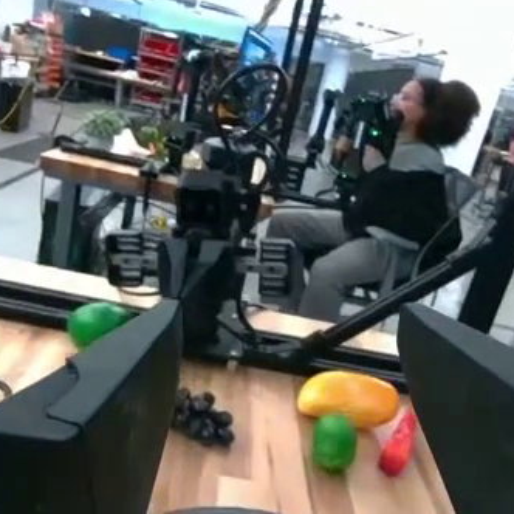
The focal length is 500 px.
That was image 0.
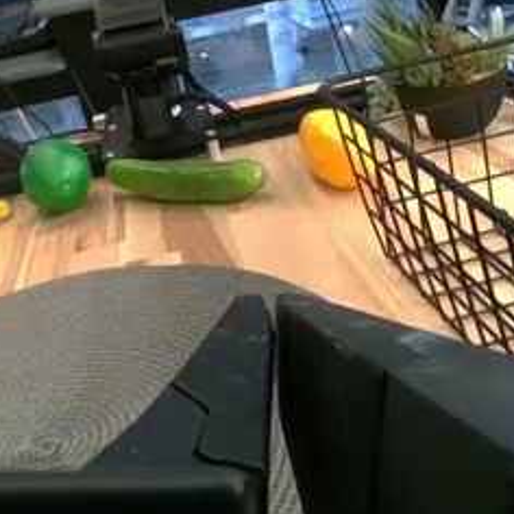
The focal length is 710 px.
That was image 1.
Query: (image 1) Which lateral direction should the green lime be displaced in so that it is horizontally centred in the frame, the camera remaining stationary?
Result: Right.
